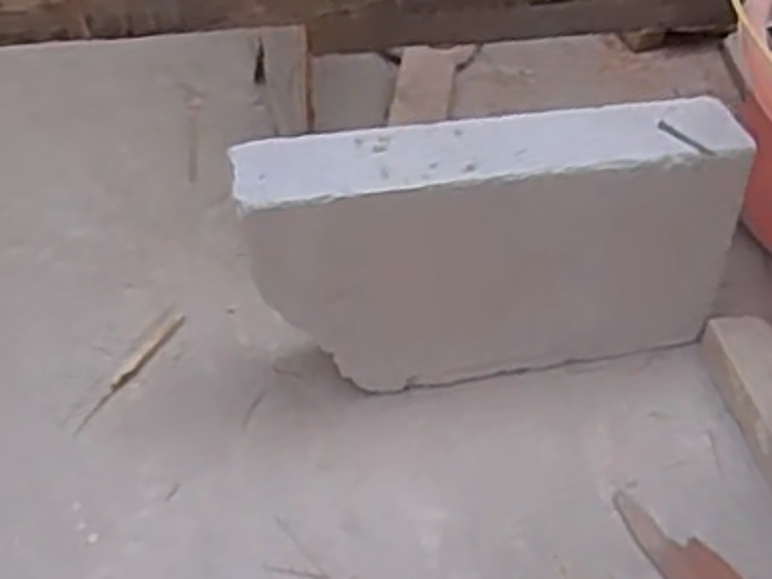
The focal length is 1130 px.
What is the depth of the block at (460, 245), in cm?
84.9
